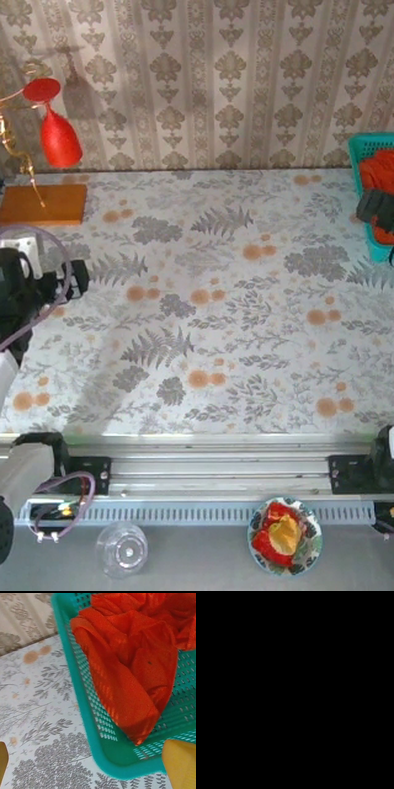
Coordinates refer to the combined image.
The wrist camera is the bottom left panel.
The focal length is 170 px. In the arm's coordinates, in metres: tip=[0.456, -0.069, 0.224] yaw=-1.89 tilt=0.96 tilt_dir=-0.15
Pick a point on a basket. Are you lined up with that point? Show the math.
Basket: at (116, 760)
Going straight down, the gripper lands at: (107, 762)
Gap right in the image ≈ 0.010 m
Gap up in the image ≈ 0.002 m
Image right, in the arm's axes = (cos(yaw), sin(yaw)) = (cos(-1.89), sin(-1.89)) = (-0.314, -0.949)
Image up, in the arm's axes = (-sin(yaw), cos(yaw)) = (0.949, -0.314)
Move = gap right * image right + gap up * image up = 0.010 * (-0.314, -0.949) + 0.002 * (0.949, -0.314) = (-0.001, -0.010) m
Goal = tip + move = (0.456, -0.069) + (-0.001, -0.010) = (0.455, -0.079) m
Distance to move = sqrt((-0.001)^2 + (-0.010)^2) = 0.010 m
Lined up (within 0.02 m)? 0.010 < 0.02, so yes
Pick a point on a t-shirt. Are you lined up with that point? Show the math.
T-shirt: at (133, 655)
Going straight down, the gripper lands at: (107, 762)
Gap right in the image ≈ 0.059 m
Gap up in the image ≈ 0.195 m
Image right, in the arm's axes = (cos(yaw), sin(yaw)) = (cos(-1.89), sin(-1.89)) = (-0.314, -0.949)
Image up, in the arm's axes = (-sin(yaw), cos(yaw)) = (0.949, -0.314)
Move = gap right * image right + gap up * image up = 0.059 * (-0.314, -0.949) + 0.195 * (0.949, -0.314) = (0.167, -0.117) m
Goal = tip + move = (0.456, -0.069) + (0.167, -0.117) = (0.623, -0.186) m
Distance to move = sqrt(0.167^2 + (-0.117)^2) = 0.204 m
Lined up (within 0.02 m)? 0.204 >= 0.02, so no
